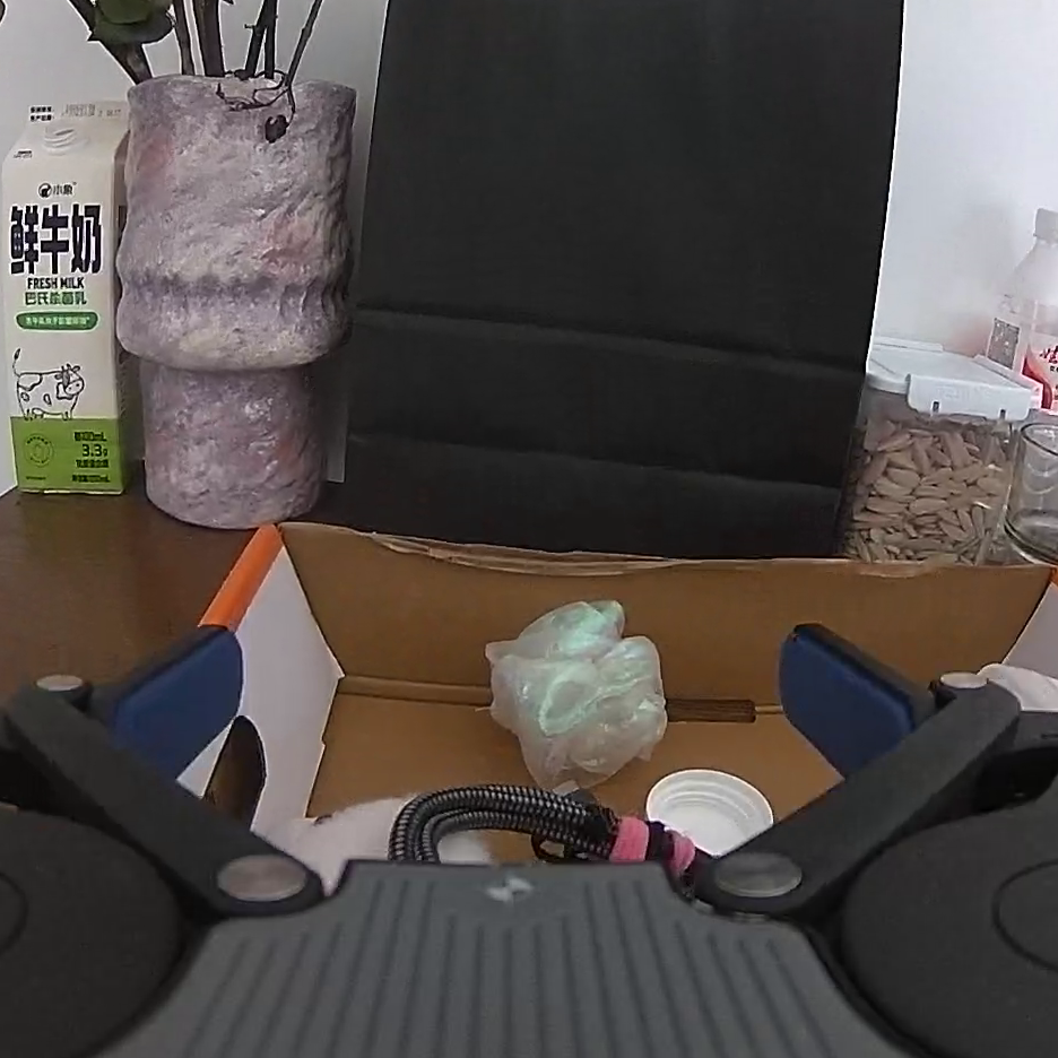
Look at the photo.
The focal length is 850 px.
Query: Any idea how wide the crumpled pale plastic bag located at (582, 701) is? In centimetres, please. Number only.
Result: 5.7
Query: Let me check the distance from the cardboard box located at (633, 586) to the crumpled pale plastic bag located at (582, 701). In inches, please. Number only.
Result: 2.3
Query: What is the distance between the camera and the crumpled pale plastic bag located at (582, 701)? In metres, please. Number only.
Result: 0.258
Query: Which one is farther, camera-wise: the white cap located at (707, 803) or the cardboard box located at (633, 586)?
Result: cardboard box
